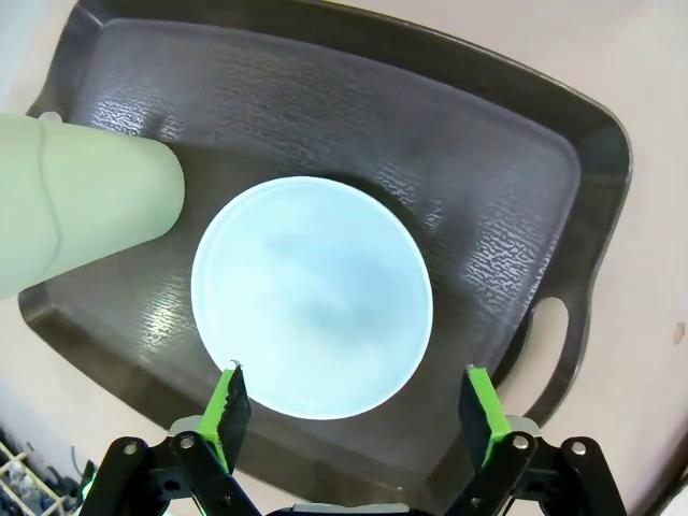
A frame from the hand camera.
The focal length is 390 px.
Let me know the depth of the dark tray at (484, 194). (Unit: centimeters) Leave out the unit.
19.7

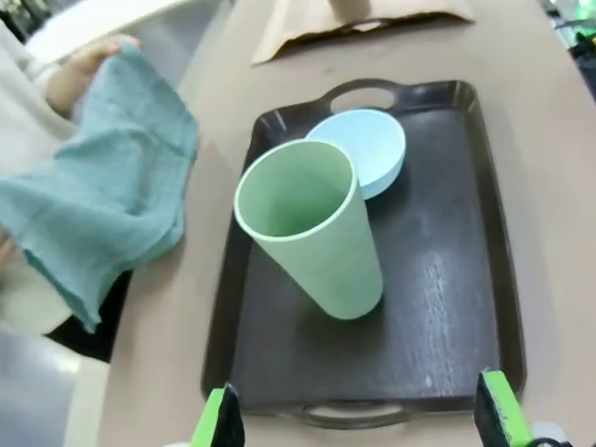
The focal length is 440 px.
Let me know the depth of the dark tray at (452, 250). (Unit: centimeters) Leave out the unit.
40.5

